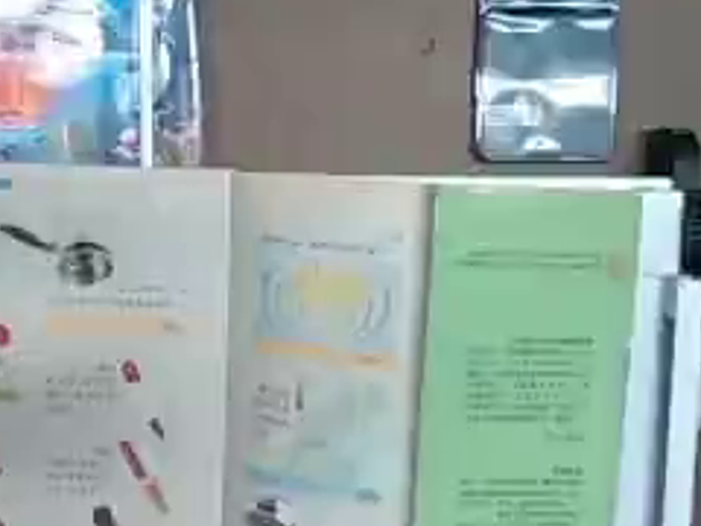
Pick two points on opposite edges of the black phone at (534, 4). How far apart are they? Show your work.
True span ≈ 7.6 cm
Edges: (476, 3), (619, 6)
Span in pixels = √((619 − 476)² + (6 − 3)²) = 143 px
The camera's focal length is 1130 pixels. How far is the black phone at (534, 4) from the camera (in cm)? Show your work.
Distance = focal length × true span ÷ span in pixels = 1130 × 7.6 ÷ 143 = 60.1 cm
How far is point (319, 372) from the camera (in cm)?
47.2
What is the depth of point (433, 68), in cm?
61.3
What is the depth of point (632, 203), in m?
0.454
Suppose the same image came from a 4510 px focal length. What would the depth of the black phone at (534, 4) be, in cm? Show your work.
Distance = focal length × true span ÷ span in pixels = 4510 × 7.6 ÷ 143 = 239.7 cm
